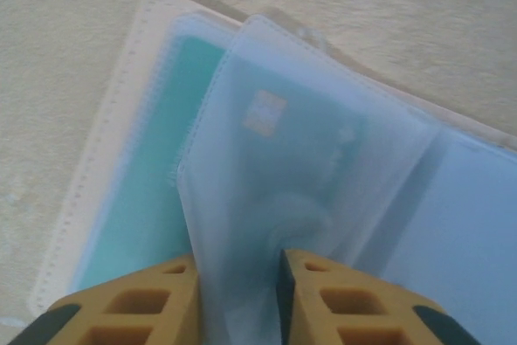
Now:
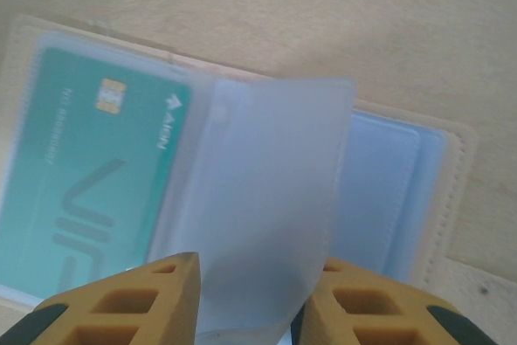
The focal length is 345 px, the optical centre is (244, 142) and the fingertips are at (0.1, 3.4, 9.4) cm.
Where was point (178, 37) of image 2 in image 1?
[422, 75]
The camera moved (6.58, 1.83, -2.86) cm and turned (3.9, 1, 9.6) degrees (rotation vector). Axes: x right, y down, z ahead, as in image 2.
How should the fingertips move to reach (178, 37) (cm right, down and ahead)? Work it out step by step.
Same point in image 1: (422, 75)
Lens distortion: small
With the camera's turn undone = (422, 75) rotated by (-3.9, -1, -9.6) degrees = (401, 72)
Shift in x = 401 - 178 = 223 px
Pixels from centre = 401 - 244 = 157 px
Depth = (focal length * move right - pixels from centre * move ahead) / shift = (345 * 6.58 - 157 * (-2.86)) / 223 = (2270.1 - (-449.02)) / 223 = 2719.12 / 223 = 12.2 cm
Right of the camera = (x - centre x) * depth / focal length = (178 - 244) * 12.2 / 345 = -2.3 cm
Down from the camera = (y - centre y) * depth / focal length = (37 - 142) * 12.2 / 345 = -3.7 cm
From the fingertips = (right, down, depth) - fingertips = (-2.3, -3.7, 12.2) - (0.1, 3.4, 9.4) = (-2.4, -7.1, 2.8) cm
Is that point where the fingertips would close? no
